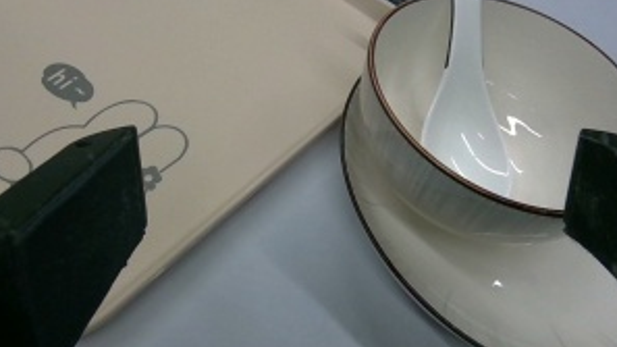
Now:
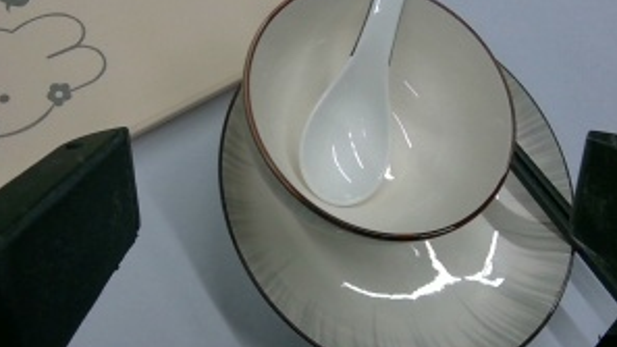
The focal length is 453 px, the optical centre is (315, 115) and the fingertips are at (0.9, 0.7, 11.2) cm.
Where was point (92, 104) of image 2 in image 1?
[185, 181]
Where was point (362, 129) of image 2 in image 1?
[476, 133]
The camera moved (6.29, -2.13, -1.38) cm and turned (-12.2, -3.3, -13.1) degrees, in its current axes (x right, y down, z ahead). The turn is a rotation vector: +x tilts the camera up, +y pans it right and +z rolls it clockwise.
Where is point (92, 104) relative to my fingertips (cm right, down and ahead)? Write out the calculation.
Match in image 1: (185, 181)
Lens distortion: small
With the camera's turn undone = (185, 181) rotated by (12.2, 3.3, 13.1) degrees = (212, 57)
Shift in x = 212 − 92 = 120 px
Pixels from centre = 212 − 315 = -103 px
Depth = (focal length × move right − pixels from centre × move ahead) ÷ shift = (453 × 6.29 − (-103) × (-1.38)) ÷ 120 = (2849.37 − 142.14) ÷ 120 = 2707.23 ÷ 120 = 22.6 cm
Right of the camera = (x − centre x) × depth ÷ focal length = (92 − 315) × 22.6 ÷ 453 = -11.1 cm
Down from the camera = (y − centre y) × depth ÷ focal length = (104 − 115) × 22.6 ÷ 453 = -0.5 cm
From the fingertips = (right, down, depth) − fingertips = (-11.1, -0.5, 22.6) − (0.9, 0.7, 11.2) = (-12.0, -1.2, 11.4) cm
Between the fingers? no
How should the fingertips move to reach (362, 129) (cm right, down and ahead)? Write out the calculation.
Match in image 1: (476, 133)
Lens distortion: small
With the camera's turn undone = (476, 133) rotated by (12.2, 3.3, 13.1) degrees = (509, 76)
Shift in x = 509 − 362 = 147 px
Pixels from centre = 509 − 315 = 194 px
Depth = (focal length × move right − pixels from centre × move ahead) ÷ shift = (453 × 6.29 − 194 × (-1.38)) ÷ 147 = (2849.37 − (-267.72)) ÷ 147 = 3117.09 ÷ 147 = 21.2 cm
Right of the camera = (x − centre x) × depth ÷ focal length = (362 − 315) × 21.2 ÷ 453 = 2.2 cm
Down from the camera = (y − centre y) × depth ÷ focal length = (129 − 115) × 21.2 ÷ 453 = 0.7 cm
From the fingertips = (right, down, depth) − fingertips = (2.2, 0.7, 21.2) − (0.9, 0.7, 11.2) = (1.3, 0.0, 10.0) cm
Between the fingers? no
